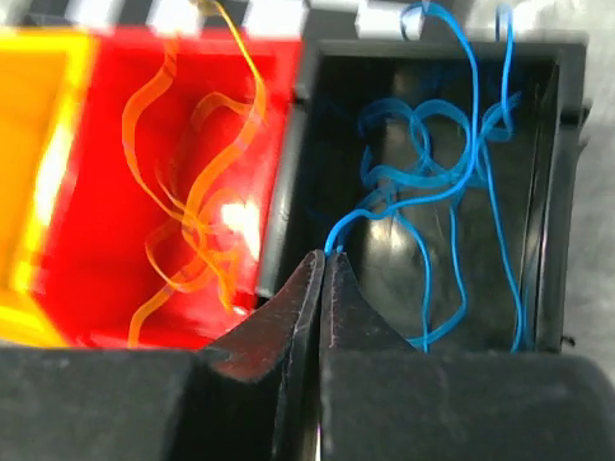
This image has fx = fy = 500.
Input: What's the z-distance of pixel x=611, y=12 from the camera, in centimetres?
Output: Roughly 25.2 cm from the viewpoint.
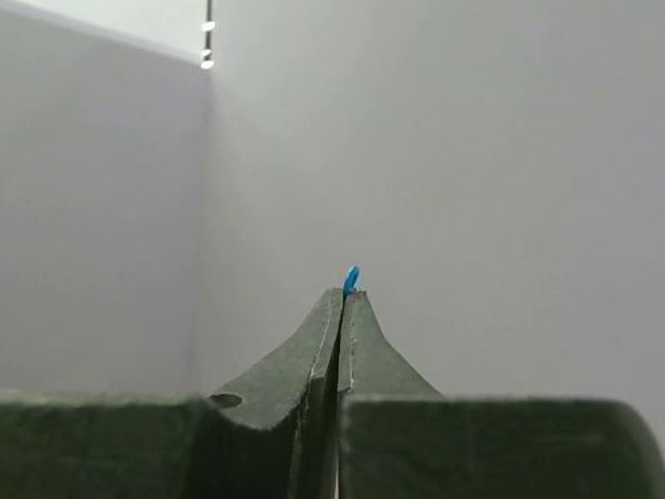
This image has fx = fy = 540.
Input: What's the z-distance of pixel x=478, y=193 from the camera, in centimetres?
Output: Roughly 87.1 cm from the viewpoint.
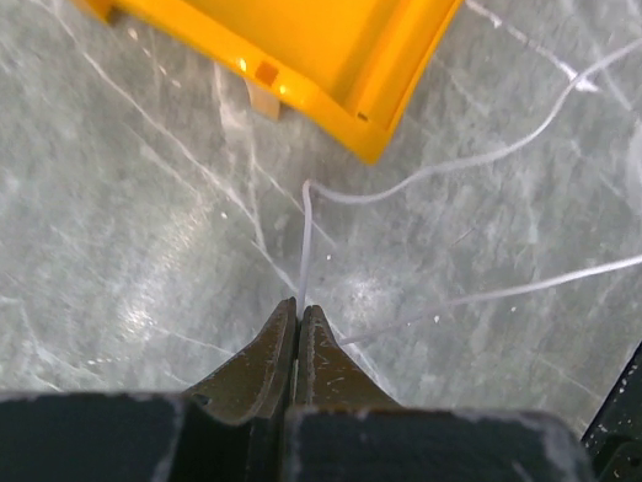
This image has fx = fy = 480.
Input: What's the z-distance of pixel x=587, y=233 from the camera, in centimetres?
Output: Roughly 26.6 cm from the viewpoint.
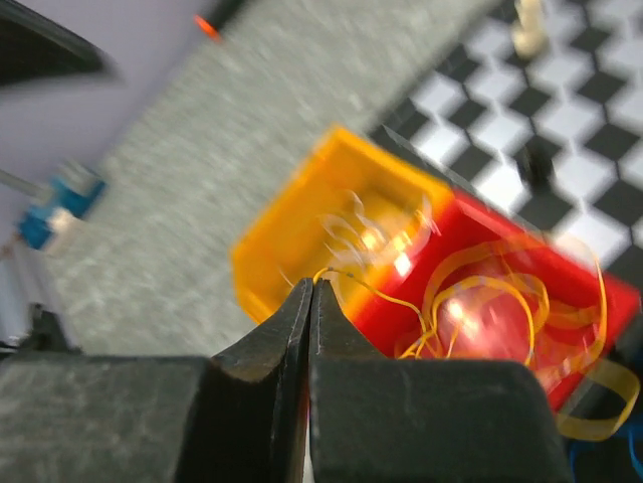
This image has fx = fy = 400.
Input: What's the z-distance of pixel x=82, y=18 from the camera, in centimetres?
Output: Roughly 53.3 cm from the viewpoint.
